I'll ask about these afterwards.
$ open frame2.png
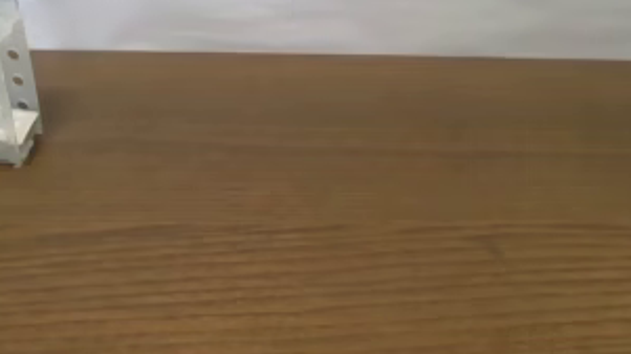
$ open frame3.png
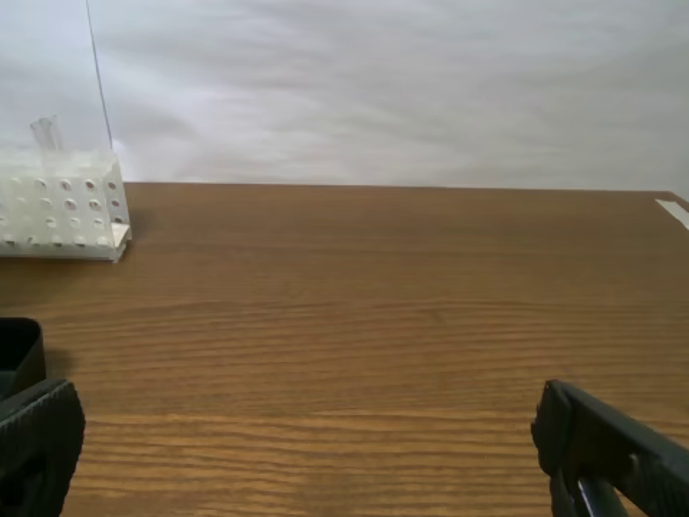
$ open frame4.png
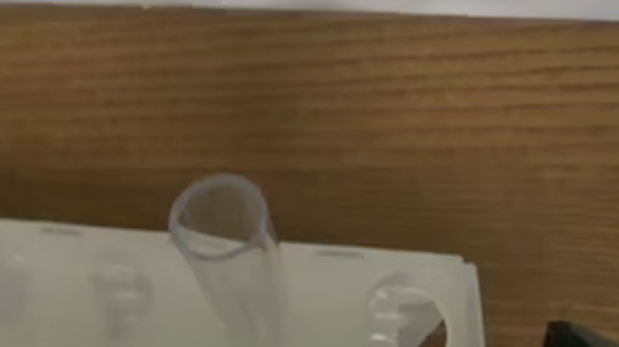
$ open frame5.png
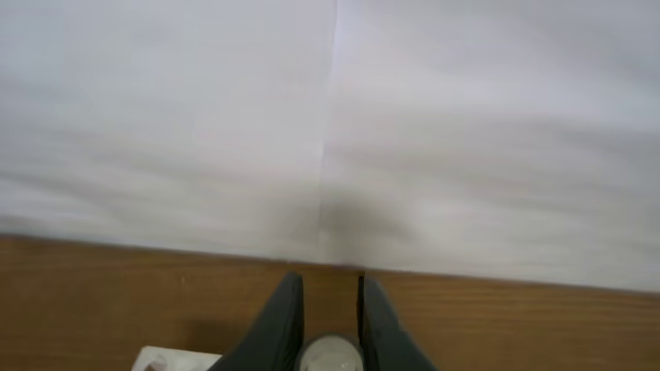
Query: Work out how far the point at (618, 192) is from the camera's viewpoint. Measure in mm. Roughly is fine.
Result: 321 millimetres
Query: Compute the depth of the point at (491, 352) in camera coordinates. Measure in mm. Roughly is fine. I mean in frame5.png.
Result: 352 millimetres
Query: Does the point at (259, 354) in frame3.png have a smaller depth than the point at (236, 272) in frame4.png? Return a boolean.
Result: false
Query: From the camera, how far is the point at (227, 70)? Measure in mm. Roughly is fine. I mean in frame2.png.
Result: 599 millimetres
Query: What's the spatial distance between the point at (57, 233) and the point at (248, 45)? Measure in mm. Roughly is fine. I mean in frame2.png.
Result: 296 millimetres
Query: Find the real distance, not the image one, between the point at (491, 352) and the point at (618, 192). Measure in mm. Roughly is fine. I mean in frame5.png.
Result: 201 millimetres
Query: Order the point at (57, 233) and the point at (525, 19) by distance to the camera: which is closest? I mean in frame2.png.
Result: the point at (57, 233)
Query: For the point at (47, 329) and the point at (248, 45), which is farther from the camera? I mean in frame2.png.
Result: the point at (248, 45)
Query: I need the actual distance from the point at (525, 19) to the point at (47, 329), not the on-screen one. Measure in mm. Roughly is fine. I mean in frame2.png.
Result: 498 millimetres
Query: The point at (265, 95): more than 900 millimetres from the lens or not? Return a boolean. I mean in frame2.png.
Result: false
